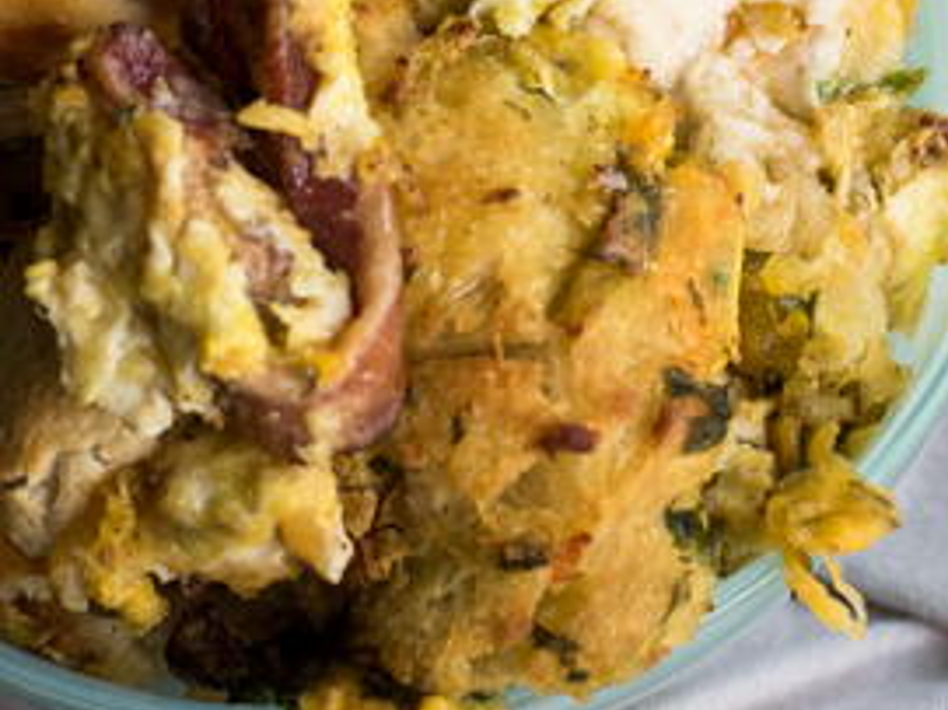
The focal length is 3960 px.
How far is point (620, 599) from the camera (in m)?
0.535
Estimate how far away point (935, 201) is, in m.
0.576
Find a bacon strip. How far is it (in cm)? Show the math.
Position in the image: (327, 225)
Endpoints: (141, 26), (386, 428)
Span in the image = √((386 − 141)² + (428 − 26)²) = 471 px
Physical span ≈ 6.1 cm
Distance from the camera = focal length × physical span ÷ span in the image = 3960 × 6.1 ÷ 471 = 51.3 cm
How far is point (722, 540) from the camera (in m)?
0.560
